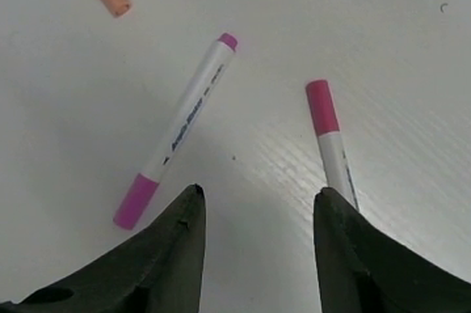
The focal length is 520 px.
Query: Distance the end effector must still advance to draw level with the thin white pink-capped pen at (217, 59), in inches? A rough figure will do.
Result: 5 inches
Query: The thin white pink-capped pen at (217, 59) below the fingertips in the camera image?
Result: No
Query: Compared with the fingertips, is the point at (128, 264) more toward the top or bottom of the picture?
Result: Bottom
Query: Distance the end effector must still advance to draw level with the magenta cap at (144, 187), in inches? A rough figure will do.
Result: 3 inches
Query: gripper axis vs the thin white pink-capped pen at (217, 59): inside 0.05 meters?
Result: No
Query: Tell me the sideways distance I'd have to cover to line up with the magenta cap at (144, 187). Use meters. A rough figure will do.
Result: Left: 0.06 meters
